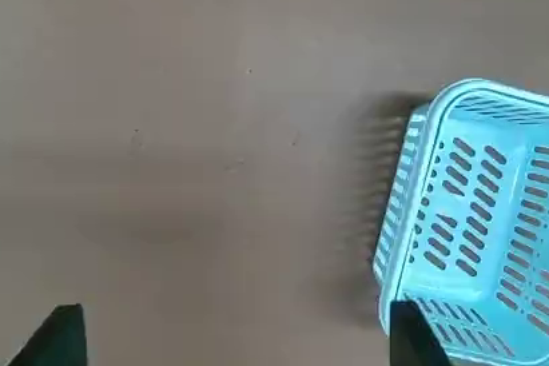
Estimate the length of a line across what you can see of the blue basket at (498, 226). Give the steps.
Actual span: about 26.4 cm
Edge pixels: (464, 358), (532, 93)
Span in pixels = sqrt((532 - 464)^2 + (358 - 93)^2) = 274 px
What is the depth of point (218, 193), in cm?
63.5
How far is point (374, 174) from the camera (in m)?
0.641
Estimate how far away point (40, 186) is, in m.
0.627
